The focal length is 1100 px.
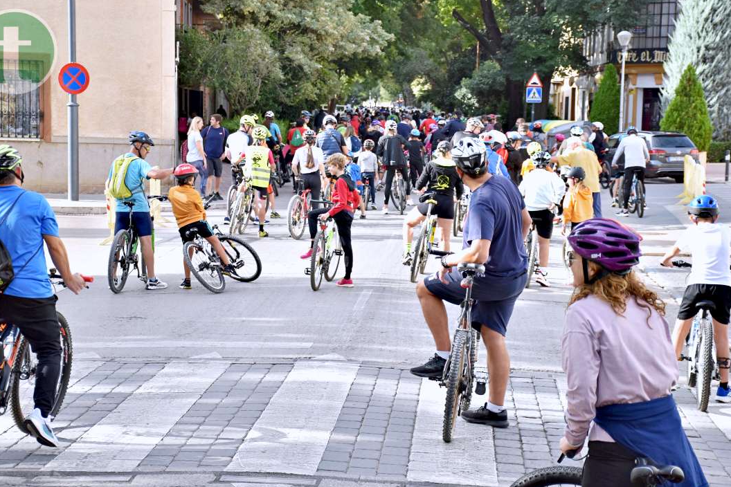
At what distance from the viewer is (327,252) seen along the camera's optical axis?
42.1ft

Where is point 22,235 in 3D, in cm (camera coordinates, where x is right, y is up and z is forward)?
(-190, 4, 608)

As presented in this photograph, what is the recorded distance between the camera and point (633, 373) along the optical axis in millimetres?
3764

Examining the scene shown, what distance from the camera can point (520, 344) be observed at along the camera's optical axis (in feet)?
32.3

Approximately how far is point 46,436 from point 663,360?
12.3 feet

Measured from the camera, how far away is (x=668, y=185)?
2986 cm

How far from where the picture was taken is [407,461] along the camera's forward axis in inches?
245

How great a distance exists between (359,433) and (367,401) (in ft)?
2.70

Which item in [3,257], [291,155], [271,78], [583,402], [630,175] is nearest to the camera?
[583,402]

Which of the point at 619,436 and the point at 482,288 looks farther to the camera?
the point at 482,288

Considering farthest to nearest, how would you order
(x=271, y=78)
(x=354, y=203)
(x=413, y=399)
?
(x=271, y=78), (x=354, y=203), (x=413, y=399)

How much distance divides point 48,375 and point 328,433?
170 cm

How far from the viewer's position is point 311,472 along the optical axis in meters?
5.94

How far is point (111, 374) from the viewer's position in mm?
8331

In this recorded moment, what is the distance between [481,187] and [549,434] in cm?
162

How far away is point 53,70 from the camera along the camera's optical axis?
23.9 meters

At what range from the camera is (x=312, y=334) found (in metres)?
9.94

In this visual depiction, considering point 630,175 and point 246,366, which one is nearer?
point 246,366

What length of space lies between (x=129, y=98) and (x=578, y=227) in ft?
70.2

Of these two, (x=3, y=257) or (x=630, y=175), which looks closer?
(x=3, y=257)

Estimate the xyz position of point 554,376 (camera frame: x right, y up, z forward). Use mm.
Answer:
(1476, -1043, 8613)

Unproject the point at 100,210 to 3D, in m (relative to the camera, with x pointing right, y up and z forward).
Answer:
(-5.15, 0.64, 21.30)

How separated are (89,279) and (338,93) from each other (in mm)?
32889
